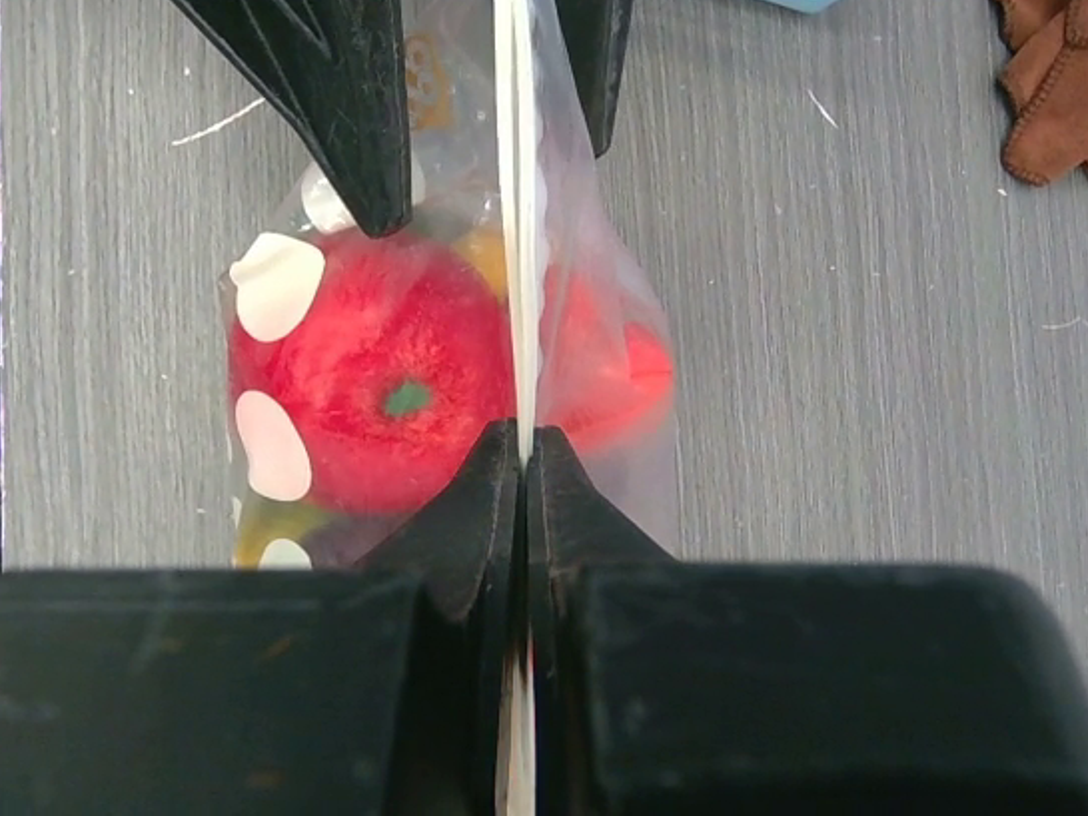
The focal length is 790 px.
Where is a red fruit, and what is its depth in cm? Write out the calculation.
Position in the image: (392, 376)
Endpoints: (303, 440), (478, 276)
Span in the image = sqrt((478 - 303)^2 + (440 - 276)^2) = 240 px
Real span ≈ 5.6 cm
Distance = focal length * real span / span in the image = 790 * 5.6 / 240 = 18.4 cm
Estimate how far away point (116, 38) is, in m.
0.312
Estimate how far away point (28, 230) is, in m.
0.300
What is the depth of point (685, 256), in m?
0.379
